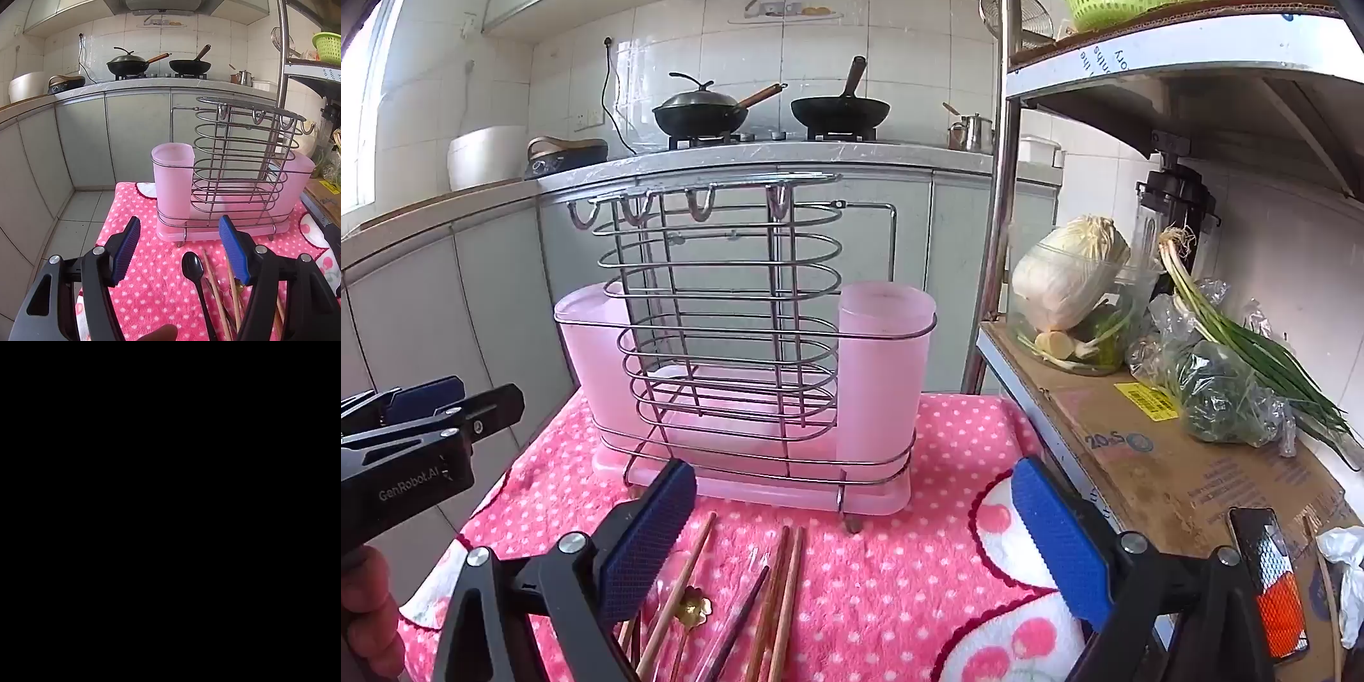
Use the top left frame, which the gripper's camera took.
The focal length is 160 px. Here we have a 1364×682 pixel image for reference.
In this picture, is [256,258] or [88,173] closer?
[256,258]

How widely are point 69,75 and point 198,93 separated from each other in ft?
4.25

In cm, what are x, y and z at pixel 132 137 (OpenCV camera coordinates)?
(-24.3, -20.9, 99.4)

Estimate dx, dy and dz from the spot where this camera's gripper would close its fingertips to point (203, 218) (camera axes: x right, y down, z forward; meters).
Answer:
(0.052, 0.046, 0.151)

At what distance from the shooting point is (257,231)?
0.25m

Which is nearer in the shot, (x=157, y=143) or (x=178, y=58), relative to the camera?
(x=157, y=143)

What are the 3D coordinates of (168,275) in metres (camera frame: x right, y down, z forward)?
(-0.005, 0.167, 0.220)

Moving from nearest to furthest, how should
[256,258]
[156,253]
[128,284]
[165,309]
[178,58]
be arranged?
[256,258] < [165,309] < [128,284] < [156,253] < [178,58]

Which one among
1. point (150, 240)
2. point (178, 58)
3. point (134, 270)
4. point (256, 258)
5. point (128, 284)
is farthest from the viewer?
point (178, 58)

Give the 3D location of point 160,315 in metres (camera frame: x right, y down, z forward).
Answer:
(-0.019, 0.203, 0.159)

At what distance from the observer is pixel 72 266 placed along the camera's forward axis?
63 millimetres

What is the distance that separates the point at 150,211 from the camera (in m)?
0.35

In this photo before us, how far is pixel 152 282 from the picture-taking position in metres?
0.21

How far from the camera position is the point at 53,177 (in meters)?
0.86

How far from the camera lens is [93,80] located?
1.22 meters

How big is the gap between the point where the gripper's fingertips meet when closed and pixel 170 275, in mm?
157

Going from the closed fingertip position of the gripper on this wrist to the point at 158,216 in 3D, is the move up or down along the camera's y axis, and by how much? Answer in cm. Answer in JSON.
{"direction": "down", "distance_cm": 4.1}

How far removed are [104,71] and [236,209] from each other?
155.0 centimetres

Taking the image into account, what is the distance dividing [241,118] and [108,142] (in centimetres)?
89.0

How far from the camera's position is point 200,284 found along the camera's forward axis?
0.645 feet

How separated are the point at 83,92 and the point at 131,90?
304mm

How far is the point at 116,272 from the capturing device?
6.2 cm

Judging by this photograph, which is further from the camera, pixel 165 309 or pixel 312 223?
pixel 312 223

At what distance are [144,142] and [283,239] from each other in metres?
0.92

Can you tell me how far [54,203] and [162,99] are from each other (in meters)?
0.95

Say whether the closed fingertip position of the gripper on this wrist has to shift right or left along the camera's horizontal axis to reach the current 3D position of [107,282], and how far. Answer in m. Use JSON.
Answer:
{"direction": "left", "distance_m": 0.038}

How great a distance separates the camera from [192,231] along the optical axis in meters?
0.26
